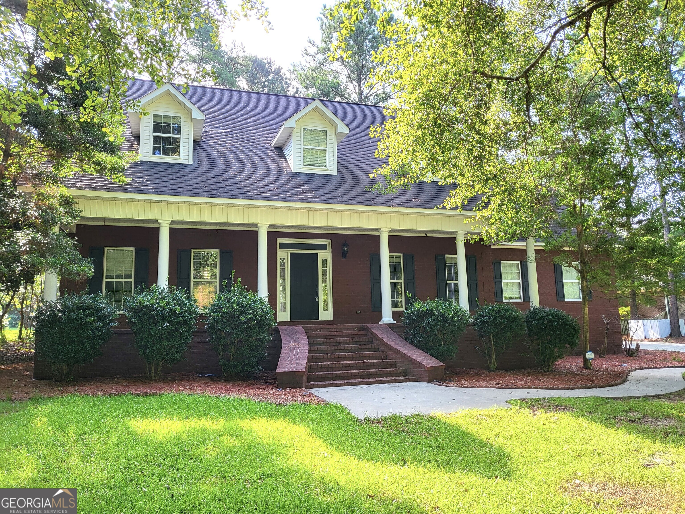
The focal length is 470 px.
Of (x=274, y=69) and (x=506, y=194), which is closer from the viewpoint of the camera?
(x=506, y=194)

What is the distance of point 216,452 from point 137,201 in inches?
320

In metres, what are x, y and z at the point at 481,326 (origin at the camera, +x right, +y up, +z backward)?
(3.45, -1.74, -11.63)

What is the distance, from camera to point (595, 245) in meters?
11.2

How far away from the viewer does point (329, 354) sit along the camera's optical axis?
10953mm

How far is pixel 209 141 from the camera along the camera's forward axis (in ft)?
46.2

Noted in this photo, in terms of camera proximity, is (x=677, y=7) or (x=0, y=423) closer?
(x=0, y=423)

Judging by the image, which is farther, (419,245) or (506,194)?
(419,245)

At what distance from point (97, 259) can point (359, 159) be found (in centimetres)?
834

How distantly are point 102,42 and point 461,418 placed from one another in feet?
22.5

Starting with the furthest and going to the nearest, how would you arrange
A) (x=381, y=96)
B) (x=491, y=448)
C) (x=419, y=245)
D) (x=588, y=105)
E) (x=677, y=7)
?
1. (x=381, y=96)
2. (x=419, y=245)
3. (x=588, y=105)
4. (x=677, y=7)
5. (x=491, y=448)

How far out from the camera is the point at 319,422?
19.4 feet

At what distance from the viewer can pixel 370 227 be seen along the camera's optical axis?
12.9m

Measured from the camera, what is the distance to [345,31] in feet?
22.1

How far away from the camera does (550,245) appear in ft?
37.5

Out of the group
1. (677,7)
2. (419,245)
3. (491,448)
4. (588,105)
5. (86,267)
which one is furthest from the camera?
(419,245)

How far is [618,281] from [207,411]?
9948 millimetres

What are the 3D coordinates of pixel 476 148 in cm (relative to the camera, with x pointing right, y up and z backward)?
(252, 204, -880)

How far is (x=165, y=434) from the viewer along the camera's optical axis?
501 centimetres

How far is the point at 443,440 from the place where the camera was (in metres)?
5.30

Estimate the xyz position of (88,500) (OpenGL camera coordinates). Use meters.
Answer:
(-1.90, -1.82, -3.50)

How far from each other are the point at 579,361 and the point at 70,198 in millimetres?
14237

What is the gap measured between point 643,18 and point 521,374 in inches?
304
